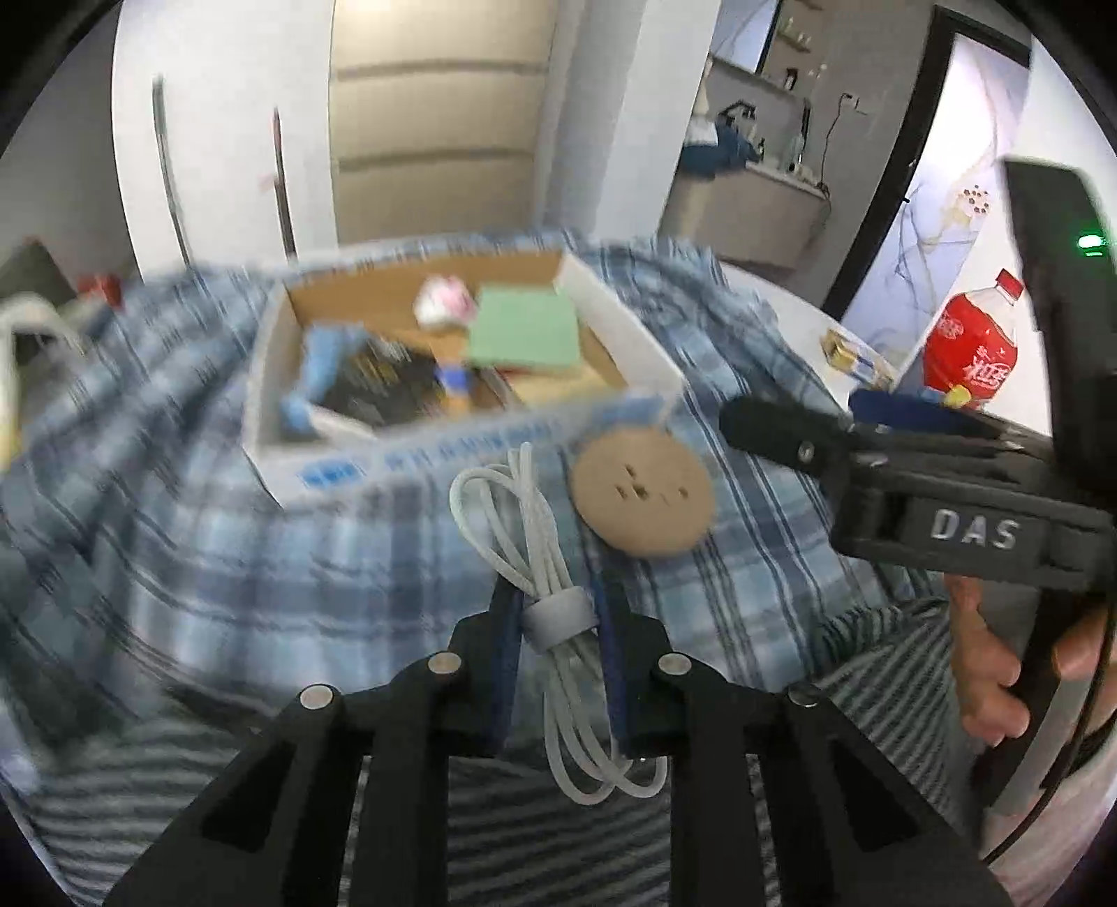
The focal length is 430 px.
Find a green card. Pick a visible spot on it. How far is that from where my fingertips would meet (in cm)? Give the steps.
Where the fingertips would meet: at (557, 582), depth ≈ 13.1 cm
Green card: at (521, 326), depth ≈ 26.8 cm
Ahead = object depth − fingertip depth = 26.8 − 13.1 = 13.7 cm
Right of the fingertips ≈ -2.3 cm
Down from the fingertips ≈ -12.9 cm
Straight-line distance = √(ahead² + right² + down²) = √(13.7² + (-2.3)² + (-12.9)²) = 19.0 cm
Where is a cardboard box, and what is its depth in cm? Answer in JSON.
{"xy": [378, 297], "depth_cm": 29.9}
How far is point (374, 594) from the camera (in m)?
0.177
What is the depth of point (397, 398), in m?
0.201
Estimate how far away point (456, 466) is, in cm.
22.2
